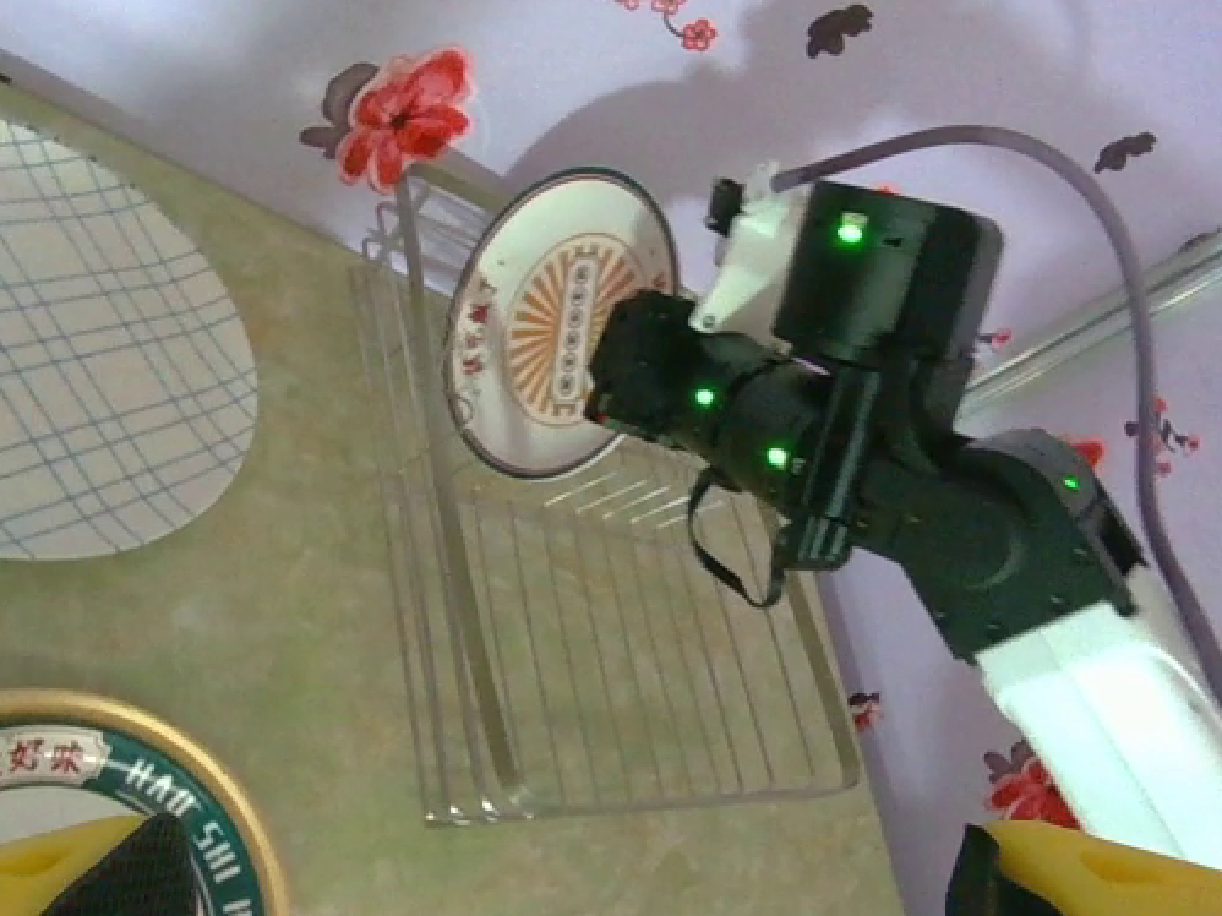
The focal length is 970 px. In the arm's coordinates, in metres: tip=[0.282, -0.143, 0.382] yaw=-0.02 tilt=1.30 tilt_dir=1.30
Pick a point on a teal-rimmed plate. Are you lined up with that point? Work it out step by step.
Teal-rimmed plate: at (23, 780)
Going straight down, the gripper lands: below the picture
Gap right in the picture ≈ 0.020 m
Gap up in the picture ≈ 0.114 m
Picture right, in the arm's axes = (cos(yaw), sin(yaw)) = (cos(-0.02), sin(-0.02)) = (1.000, -0.020)
Picture up, in the arm's axes = (-sin(yaw), cos(yaw)) = (0.020, 1.000)
Move = gap right × picture right + gap up × picture up = 0.020 × (1.000, -0.020) + 0.114 × (0.020, 1.000) = (0.022, 0.114) m
Target = tip + move = (0.282, -0.143) + (0.022, 0.114) = (0.304, -0.029) m
Length of the move = √(0.022² + 0.114²) = 0.116 m
Lined up (within 0.02 m)? 0.116 ≥ 0.02, so no
